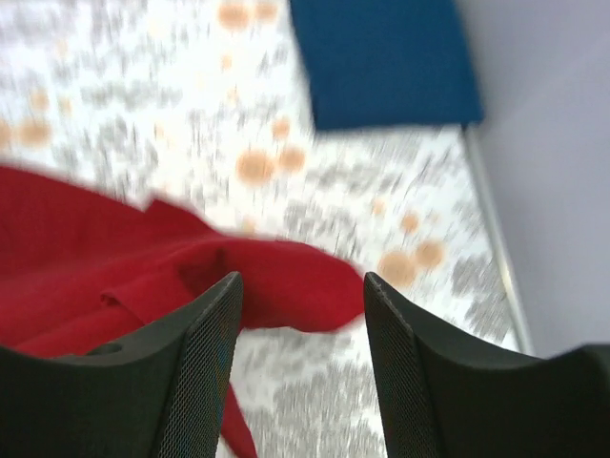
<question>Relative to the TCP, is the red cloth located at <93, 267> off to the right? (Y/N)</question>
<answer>N.</answer>
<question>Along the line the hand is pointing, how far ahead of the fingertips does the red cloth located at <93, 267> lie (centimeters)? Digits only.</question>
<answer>9.8</answer>
